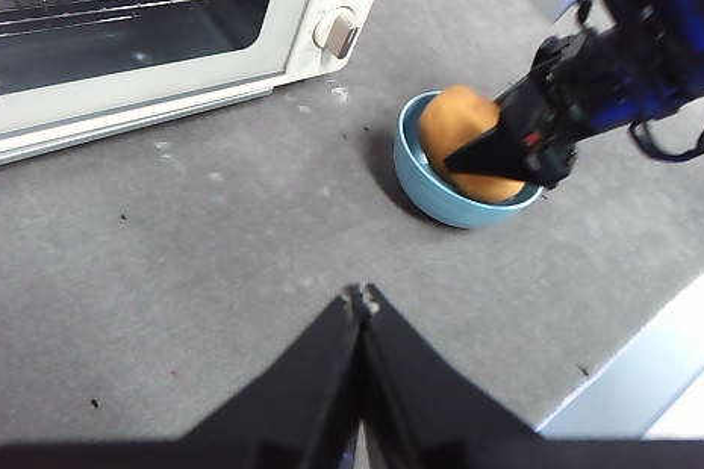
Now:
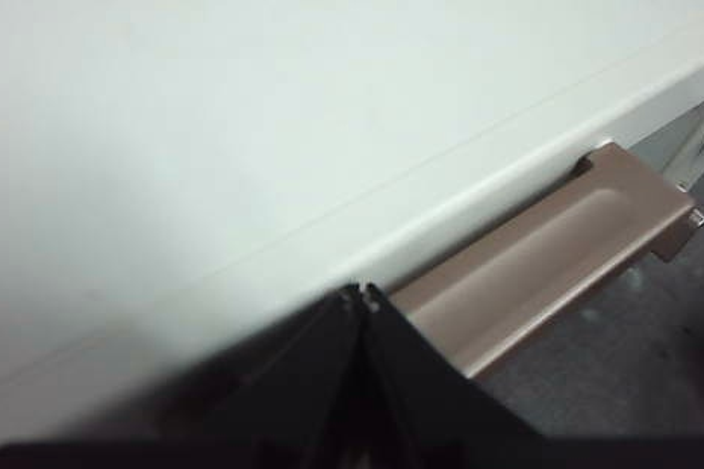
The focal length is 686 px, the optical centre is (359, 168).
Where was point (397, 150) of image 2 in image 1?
out of view
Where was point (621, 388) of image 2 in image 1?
[307, 144]
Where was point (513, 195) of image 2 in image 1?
out of view
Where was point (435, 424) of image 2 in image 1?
on the gripper
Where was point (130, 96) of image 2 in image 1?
out of view
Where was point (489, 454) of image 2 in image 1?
on the gripper
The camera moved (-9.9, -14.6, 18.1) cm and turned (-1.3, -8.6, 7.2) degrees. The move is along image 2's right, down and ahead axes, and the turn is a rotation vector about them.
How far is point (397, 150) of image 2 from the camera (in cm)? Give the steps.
Same point in image 1: out of view, so can't triangulate
Depth ≈ 16.9 cm
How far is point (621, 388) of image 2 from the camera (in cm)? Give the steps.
Same point in image 1: (307, 144)
Lens distortion: small
With the camera's turn undone = (307, 144) rotated by (1.3, 8.6, -7.2) degrees = (406, 129)
Shift in y = 129 - 388 = -259 px
Pixels from centre = 129 - 168 = -39 px
Depth = (focal length * move down - pixels from centre * move ahead) / shift = (686 * (-14.6) - (-39) * 18.1) / (-259) = (-10015.6 - (-705.9)) / (-259) = -9309.7 / (-259) = 35.9 cm
